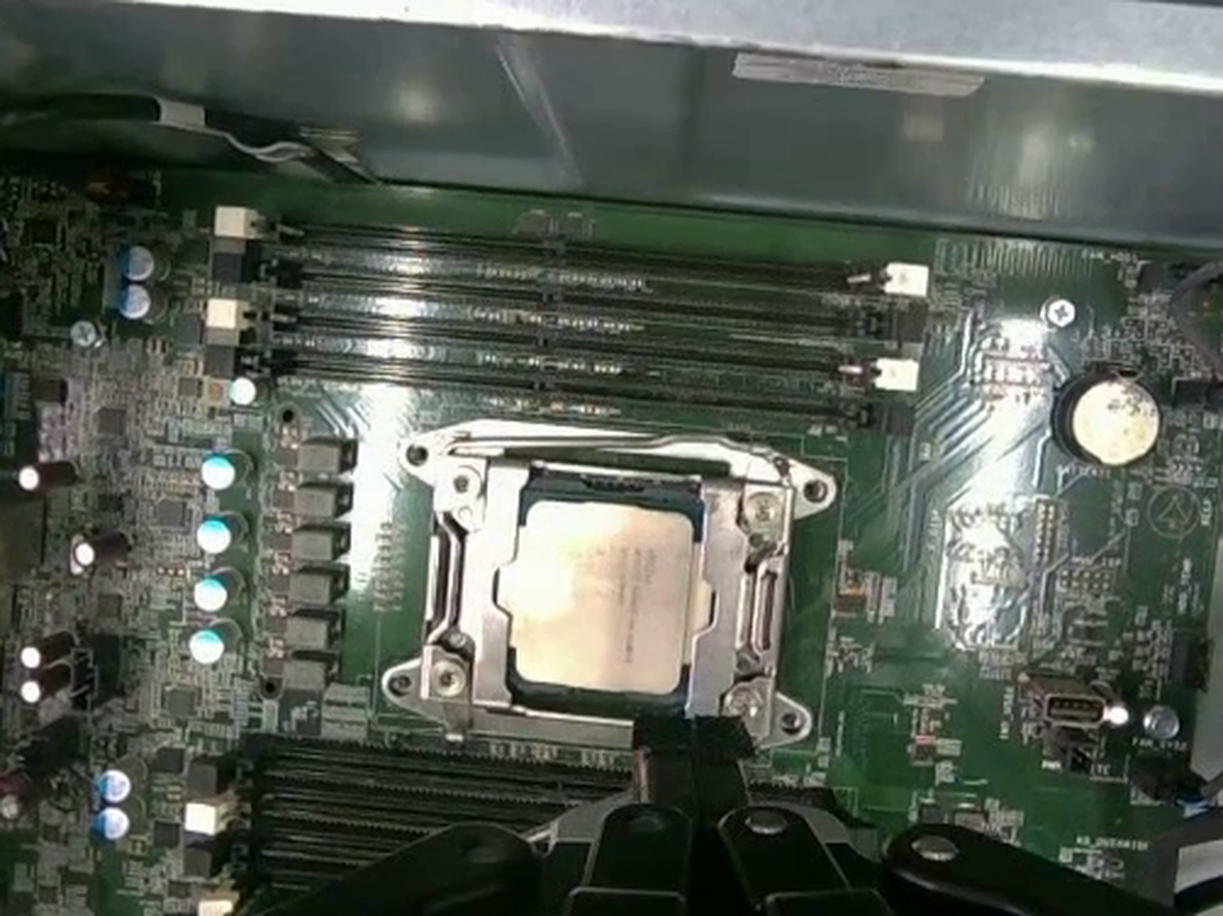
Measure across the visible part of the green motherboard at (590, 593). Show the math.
True size: about 28.5 cm
Opposite edges: (44, 560), (1204, 631)
Size in the image = sqrt((1204 - 44)^2 + (631 - 560)^2) = 1162 px
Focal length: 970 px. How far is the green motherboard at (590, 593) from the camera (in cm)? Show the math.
Depth = focal length * true size / size in the image = 970 * 28.5 / 1162 = 23.8 cm
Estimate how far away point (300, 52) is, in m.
0.144
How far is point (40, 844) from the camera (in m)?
0.241
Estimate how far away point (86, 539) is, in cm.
22.7
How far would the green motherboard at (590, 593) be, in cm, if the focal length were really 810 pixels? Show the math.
Depth = focal length * true size / size in the image = 810 * 28.5 / 1162 = 19.9 cm
